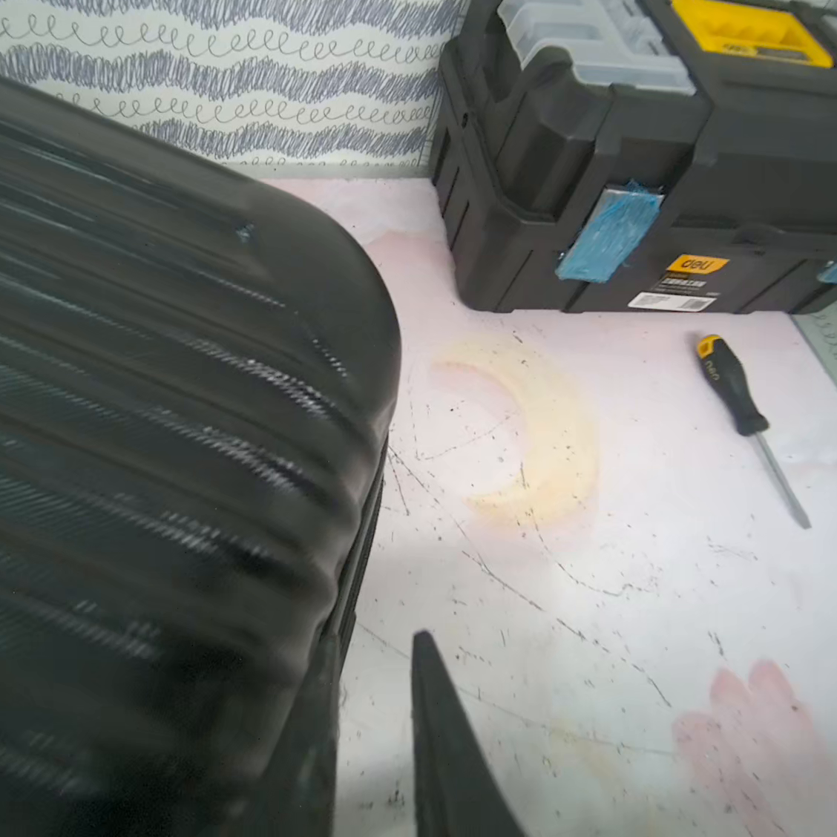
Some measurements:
Input: Give the horizontal offset in the image from the fingertips to the black toolbox at [660, 167]. I need it in inches. Reply in plain English.
Output: 7.1 in right, approximately.
Input: Still short of the black toolbox at [660, 167] after the jaws advance 22 in straight ahead?
Output: No
